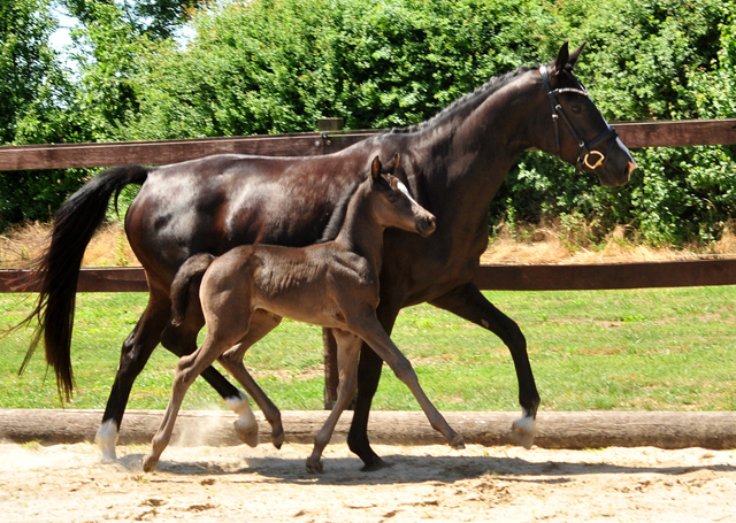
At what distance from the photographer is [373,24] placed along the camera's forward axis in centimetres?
2458

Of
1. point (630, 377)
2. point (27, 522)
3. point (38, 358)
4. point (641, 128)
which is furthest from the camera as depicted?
point (38, 358)

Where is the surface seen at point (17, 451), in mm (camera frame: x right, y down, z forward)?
(-2061, 1117, 10531)

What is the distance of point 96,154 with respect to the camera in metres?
11.8

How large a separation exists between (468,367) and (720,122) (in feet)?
14.4

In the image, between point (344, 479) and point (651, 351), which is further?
point (651, 351)

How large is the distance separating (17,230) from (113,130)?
265cm

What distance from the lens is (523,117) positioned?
9531 mm

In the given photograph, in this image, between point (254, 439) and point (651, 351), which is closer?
point (254, 439)

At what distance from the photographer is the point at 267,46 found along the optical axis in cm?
2678

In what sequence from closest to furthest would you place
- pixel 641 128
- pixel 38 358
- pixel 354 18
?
pixel 641 128, pixel 38 358, pixel 354 18

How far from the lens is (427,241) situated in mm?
9492

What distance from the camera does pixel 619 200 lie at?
2241 centimetres

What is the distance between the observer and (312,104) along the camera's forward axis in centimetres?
2483

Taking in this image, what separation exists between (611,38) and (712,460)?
13910 mm

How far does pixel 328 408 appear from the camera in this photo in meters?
11.4

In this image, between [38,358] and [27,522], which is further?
[38,358]

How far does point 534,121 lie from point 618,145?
1.60ft

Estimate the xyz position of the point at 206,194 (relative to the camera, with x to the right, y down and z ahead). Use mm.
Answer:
(-894, -369, 9898)

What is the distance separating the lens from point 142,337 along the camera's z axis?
10266mm

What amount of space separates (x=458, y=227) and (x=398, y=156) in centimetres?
50

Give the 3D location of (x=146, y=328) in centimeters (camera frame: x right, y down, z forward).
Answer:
(-127, 38, 1030)

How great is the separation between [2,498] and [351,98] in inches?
662
